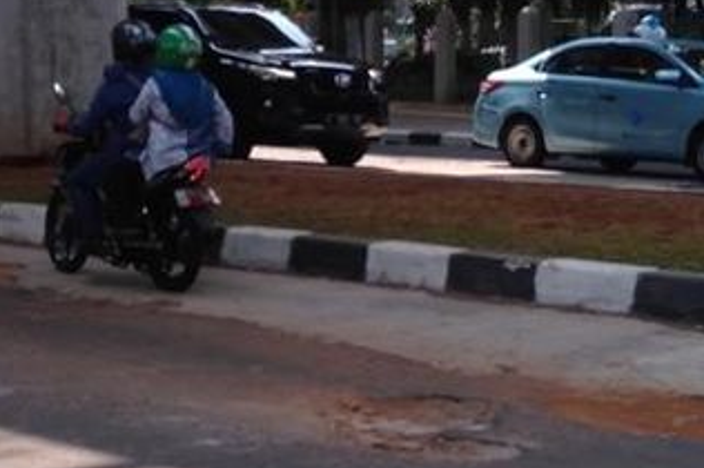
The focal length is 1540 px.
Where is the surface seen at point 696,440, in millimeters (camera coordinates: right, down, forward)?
(1239, 742, 5824)

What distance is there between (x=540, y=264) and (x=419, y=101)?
2118cm

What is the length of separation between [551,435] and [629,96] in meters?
10.3

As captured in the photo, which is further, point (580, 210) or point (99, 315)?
point (580, 210)

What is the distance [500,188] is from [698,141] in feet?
11.0

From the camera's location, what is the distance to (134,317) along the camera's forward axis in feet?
26.0

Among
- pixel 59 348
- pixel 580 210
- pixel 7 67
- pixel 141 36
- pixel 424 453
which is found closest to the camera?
pixel 424 453

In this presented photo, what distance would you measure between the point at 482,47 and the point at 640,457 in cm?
2457

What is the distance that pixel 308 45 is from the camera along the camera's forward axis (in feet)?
54.7

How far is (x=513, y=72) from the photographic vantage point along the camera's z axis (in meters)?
17.1

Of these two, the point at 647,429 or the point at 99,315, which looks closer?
the point at 647,429

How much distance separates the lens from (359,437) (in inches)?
224

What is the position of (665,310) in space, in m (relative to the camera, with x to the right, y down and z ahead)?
(1.59, 0.39, 8.16)

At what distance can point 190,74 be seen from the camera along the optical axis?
27.6ft

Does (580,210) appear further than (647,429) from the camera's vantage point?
Yes

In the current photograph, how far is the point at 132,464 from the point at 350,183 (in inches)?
306

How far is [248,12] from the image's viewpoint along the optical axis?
55.5 feet

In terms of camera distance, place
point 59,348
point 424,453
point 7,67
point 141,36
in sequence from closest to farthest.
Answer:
point 424,453, point 59,348, point 141,36, point 7,67

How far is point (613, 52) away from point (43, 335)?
9823mm

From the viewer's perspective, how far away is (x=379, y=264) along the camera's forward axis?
920 cm

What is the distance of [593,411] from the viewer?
245 inches

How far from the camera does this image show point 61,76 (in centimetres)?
1424

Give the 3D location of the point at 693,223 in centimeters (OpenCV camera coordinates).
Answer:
(223, -8, 1043)
